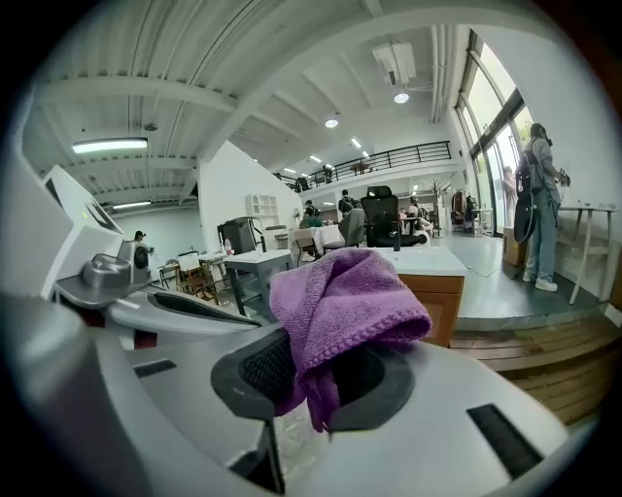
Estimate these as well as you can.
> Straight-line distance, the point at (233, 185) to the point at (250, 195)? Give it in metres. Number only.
0.540
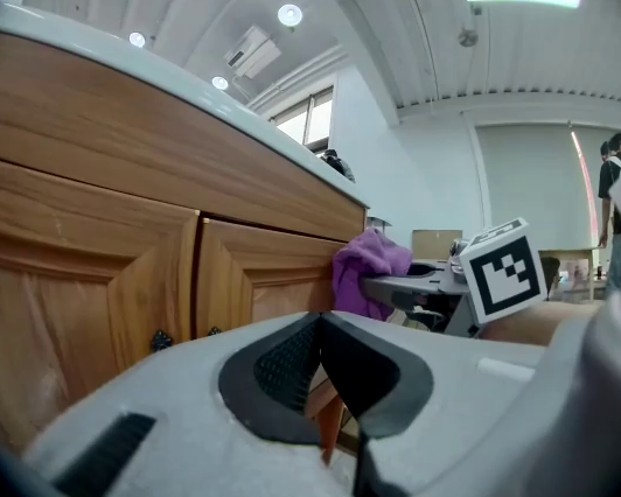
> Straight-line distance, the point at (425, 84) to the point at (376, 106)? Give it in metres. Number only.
0.982
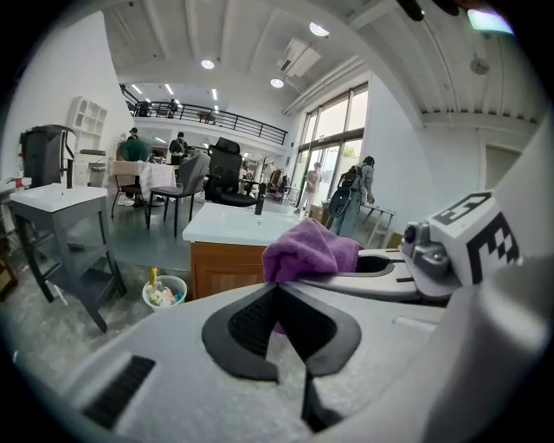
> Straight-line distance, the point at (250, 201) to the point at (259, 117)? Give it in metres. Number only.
6.015
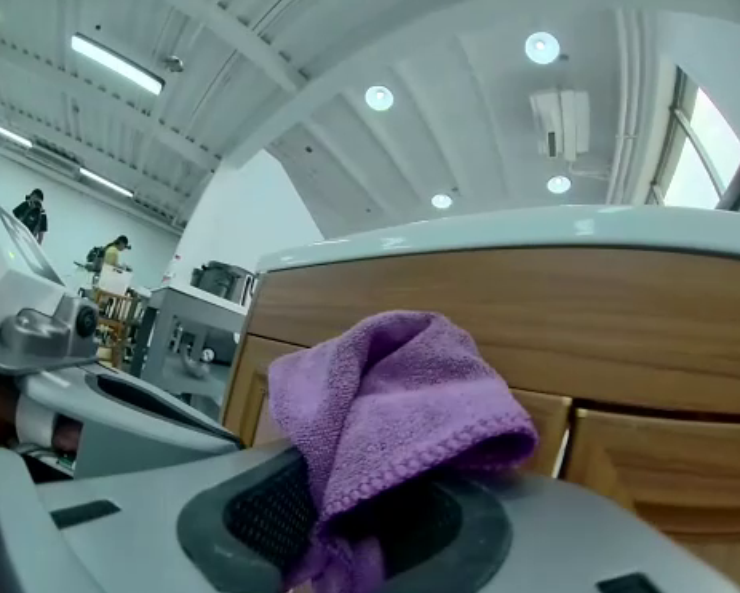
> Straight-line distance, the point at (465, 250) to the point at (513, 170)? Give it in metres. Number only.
6.847
